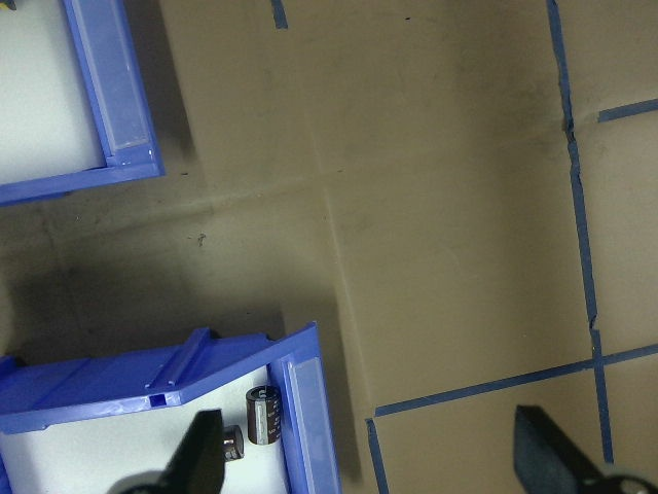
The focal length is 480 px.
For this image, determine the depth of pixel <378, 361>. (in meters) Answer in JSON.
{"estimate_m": 0.466}
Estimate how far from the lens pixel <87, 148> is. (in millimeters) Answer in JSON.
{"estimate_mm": 397}
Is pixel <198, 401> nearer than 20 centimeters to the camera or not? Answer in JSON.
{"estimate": false}
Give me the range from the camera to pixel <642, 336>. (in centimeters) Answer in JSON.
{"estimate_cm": 47.5}
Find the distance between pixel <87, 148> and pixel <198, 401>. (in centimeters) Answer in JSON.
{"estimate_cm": 24.4}
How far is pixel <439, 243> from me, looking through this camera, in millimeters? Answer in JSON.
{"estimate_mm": 447}
